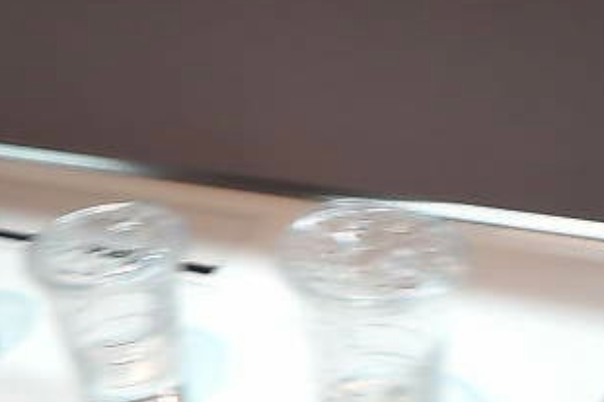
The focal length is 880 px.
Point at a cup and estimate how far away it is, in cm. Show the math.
Location: (108, 258)
Edges: (55, 314), (178, 317)
Size in the image = √((178 − 55)² + (317 − 314)²) = 123 px
Physical size ≈ 7.2 cm
Distance = focal length × physical size / size in the image = 880 × 7.2 / 123 = 51.5 cm
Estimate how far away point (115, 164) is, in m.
0.900
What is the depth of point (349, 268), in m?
0.439
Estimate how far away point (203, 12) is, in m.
0.750
